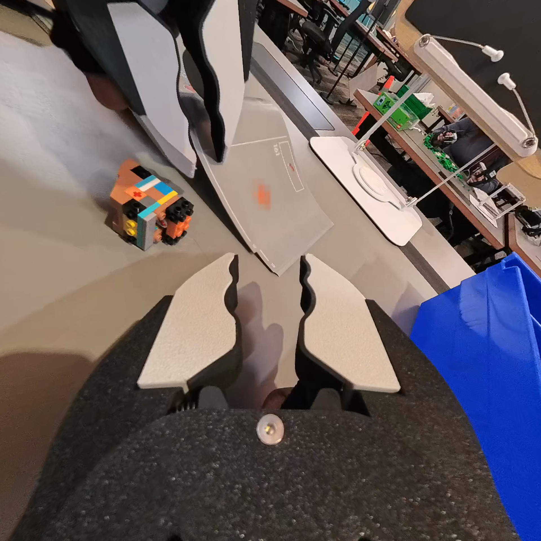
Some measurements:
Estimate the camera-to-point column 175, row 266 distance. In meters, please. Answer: Somewhere near 0.163 m.
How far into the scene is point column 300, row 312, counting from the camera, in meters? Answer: About 0.196 m.
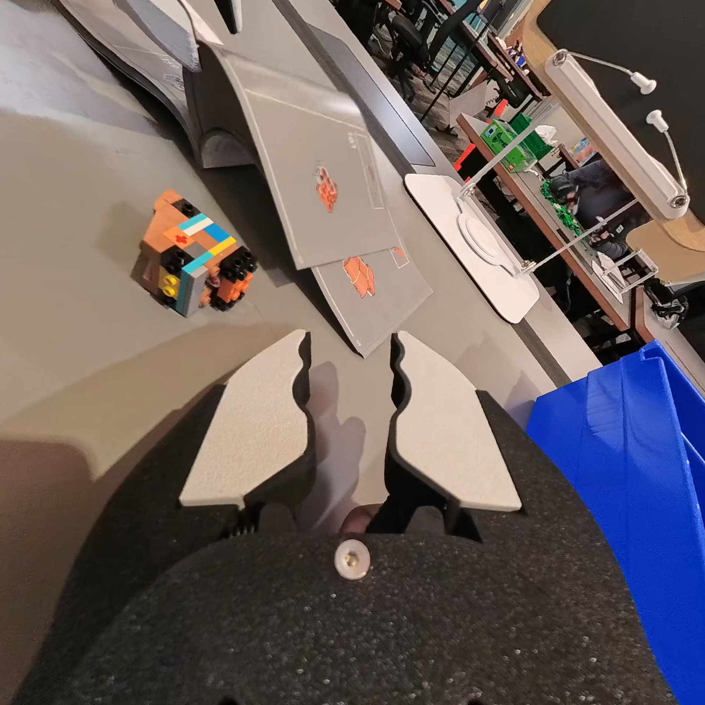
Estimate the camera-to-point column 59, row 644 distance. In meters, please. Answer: Somewhere near 0.043 m.
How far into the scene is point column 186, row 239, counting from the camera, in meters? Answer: About 0.130 m.
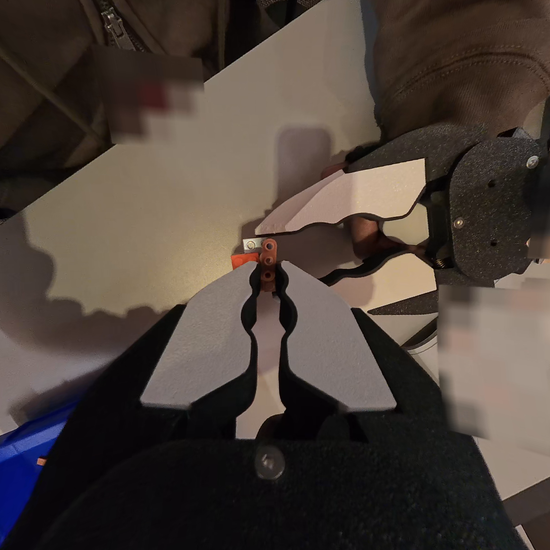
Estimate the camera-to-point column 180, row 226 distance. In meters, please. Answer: Somewhere near 0.245 m.
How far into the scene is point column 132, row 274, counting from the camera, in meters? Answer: About 0.249 m.
